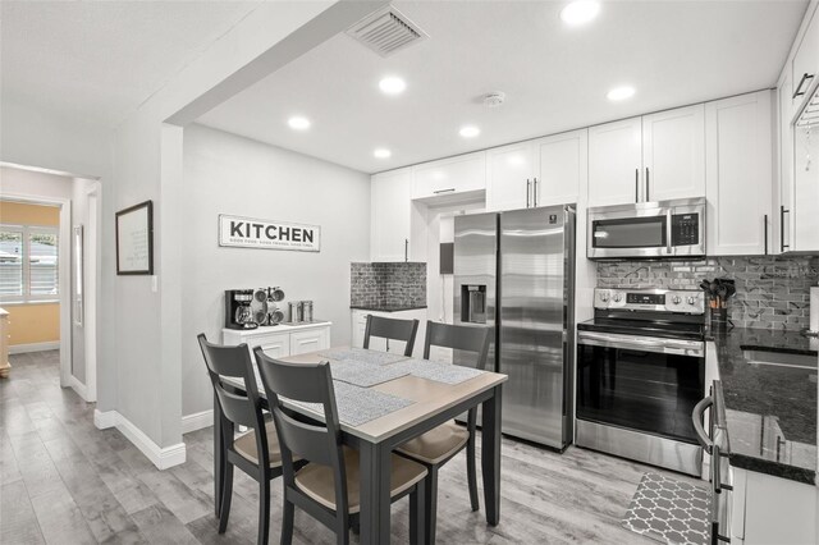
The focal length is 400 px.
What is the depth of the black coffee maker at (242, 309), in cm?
351.4
